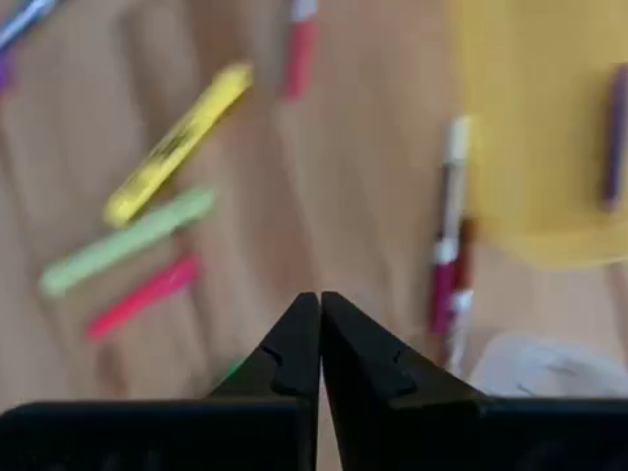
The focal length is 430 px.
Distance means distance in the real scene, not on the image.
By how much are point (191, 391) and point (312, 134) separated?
0.609ft

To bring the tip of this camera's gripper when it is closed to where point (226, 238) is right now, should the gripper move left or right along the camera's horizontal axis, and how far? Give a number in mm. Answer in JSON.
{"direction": "left", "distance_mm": 59}

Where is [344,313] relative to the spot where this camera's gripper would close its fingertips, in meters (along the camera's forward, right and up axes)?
(-0.019, 0.004, 0.002)

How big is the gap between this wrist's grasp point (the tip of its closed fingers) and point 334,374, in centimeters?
2.6

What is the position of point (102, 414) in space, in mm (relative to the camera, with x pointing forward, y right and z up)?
(33, -17, -15)

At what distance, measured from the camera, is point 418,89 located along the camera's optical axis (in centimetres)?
26.8

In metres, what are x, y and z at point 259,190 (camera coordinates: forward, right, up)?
(0.268, -0.035, 0.029)

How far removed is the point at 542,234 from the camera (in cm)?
27.6

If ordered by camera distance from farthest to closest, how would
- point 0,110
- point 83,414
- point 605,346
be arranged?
point 605,346 → point 0,110 → point 83,414

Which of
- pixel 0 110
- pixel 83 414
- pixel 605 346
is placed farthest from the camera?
pixel 605 346

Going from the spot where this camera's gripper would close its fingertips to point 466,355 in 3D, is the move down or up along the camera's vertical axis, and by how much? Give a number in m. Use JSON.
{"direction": "down", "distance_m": 0.059}

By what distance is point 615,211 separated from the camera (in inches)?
10.83

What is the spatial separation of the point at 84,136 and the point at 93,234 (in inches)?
2.50

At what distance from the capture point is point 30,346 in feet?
0.883

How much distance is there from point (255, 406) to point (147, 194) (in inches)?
9.45

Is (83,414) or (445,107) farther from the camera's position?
(445,107)

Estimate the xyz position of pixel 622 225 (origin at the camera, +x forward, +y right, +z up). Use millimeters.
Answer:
(276, 190, 6)

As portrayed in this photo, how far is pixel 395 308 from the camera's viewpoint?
0.277 meters

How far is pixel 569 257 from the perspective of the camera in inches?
10.97

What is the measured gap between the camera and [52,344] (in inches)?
10.62

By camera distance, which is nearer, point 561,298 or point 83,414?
point 83,414

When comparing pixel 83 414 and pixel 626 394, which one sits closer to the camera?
pixel 83 414

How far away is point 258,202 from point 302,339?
19.9 centimetres

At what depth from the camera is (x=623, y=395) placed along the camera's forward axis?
28.7 centimetres

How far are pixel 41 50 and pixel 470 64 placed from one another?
0.886 feet

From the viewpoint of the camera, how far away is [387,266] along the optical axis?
27.5 cm

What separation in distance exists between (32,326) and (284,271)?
0.174 metres
